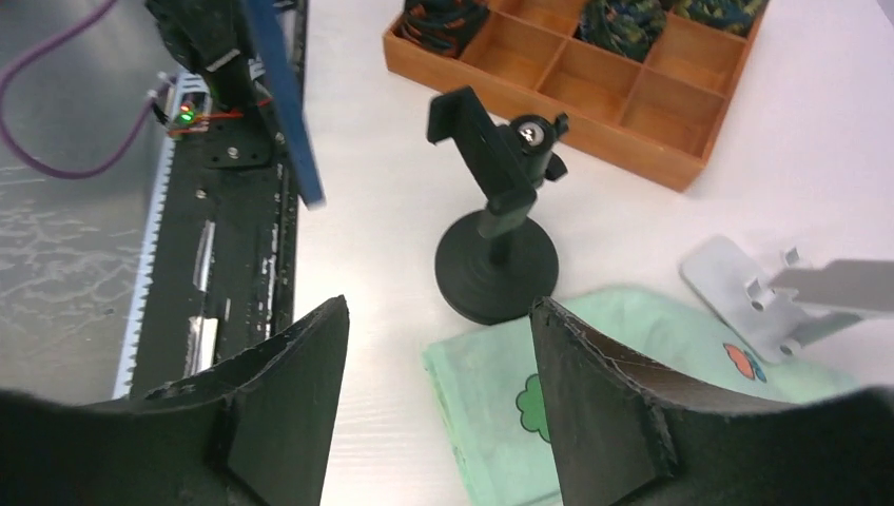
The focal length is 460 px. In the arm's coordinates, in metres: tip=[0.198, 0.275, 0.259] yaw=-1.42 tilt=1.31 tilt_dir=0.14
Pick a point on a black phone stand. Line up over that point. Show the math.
Black phone stand: at (494, 257)
Where the gripper would land: (438, 398)
Gap right in the picture ≈ 0.049 m
Gap up in the picture ≈ 0.114 m
Picture right, in the arm's axes = (cos(yaw), sin(yaw)) = (cos(-1.42), sin(-1.42)) = (0.150, -0.989)
Picture up, in the arm's axes = (-sin(yaw), cos(yaw)) = (0.989, 0.150)
Move = gap right * picture right + gap up * picture up = 0.049 * (0.150, -0.989) + 0.114 * (0.989, 0.150) = (0.120, -0.031) m
Goal = tip + move = (0.198, 0.275) + (0.120, -0.031) = (0.318, 0.244) m
Distance to move = sqrt(0.120^2 + (-0.031)^2) = 0.124 m
Lined up already (within 0.02 m)? 0.124 >= 0.02, so no
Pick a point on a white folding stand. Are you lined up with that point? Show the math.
White folding stand: at (758, 300)
Where the gripper would land: (438, 398)
Gap right in the picture ≈ 0.252 m
Gap up in the picture ≈ 0.066 m
Picture right, in the arm's axes = (cos(yaw), sin(yaw)) = (cos(-1.42), sin(-1.42)) = (0.150, -0.989)
Picture up, in the arm's axes = (-sin(yaw), cos(yaw)) = (0.989, 0.150)
Move = gap right * picture right + gap up * picture up = 0.252 * (0.150, -0.989) + 0.066 * (0.989, 0.150) = (0.103, -0.239) m
Goal = tip + move = (0.198, 0.275) + (0.103, -0.239) = (0.301, 0.036) m
Distance to move = sqrt(0.103^2 + (-0.239)^2) = 0.260 m
Lined up (within 0.02 m)? 0.260 >= 0.02, so no
